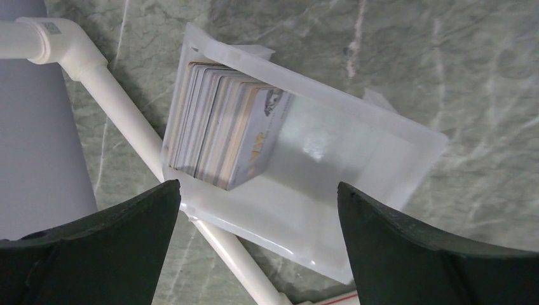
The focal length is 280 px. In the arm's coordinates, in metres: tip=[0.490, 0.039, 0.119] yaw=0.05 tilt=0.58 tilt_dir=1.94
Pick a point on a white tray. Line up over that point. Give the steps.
White tray: pixel (349, 142)
Spot straight below the gripper: (286, 136)
Gap right in the image ≈ 0.054 m
Gap up in the image ≈ -0.002 m
Image right, in the arm's axes = (cos(yaw), sin(yaw)) = (cos(0.05), sin(0.05)) = (0.999, 0.050)
Image up, in the arm's axes = (-sin(yaw), cos(yaw)) = (-0.050, 0.999)
Move = gap right × image right + gap up × image up = 0.054 × (0.999, 0.050) + (-0.002) × (-0.050, 0.999) = (0.054, 0.001) m
New position = tip + move = (0.490, 0.039) + (0.054, 0.001) = (0.544, 0.040) m
Length of the move = √(0.054² + 0.001²) = 0.054 m
Lined up before moving (within 0.02 m)? 0.054 ≥ 0.02, so no
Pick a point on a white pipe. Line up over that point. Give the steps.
White pipe: pixel (19, 37)
Spot straight below the gripper: (286, 136)
Gap right in the image ≈ -0.185 m
Gap up in the image ≈ 0.079 m
Image right, in the arm's axes = (cos(yaw), sin(yaw)) = (cos(0.05), sin(0.05)) = (0.999, 0.050)
Image up, in the arm's axes = (-sin(yaw), cos(yaw)) = (-0.050, 0.999)
Move = gap right × image right + gap up × image up = -0.185 × (0.999, 0.050) + 0.079 × (-0.050, 0.999) = (-0.189, 0.070) m
New position = tip + move = (0.490, 0.039) + (-0.189, 0.070) = (0.301, 0.109) m
Length of the move = √((-0.189)² + 0.070²) = 0.202 m
Lined up before moving (within 0.02 m)? 0.202 ≥ 0.02, so no
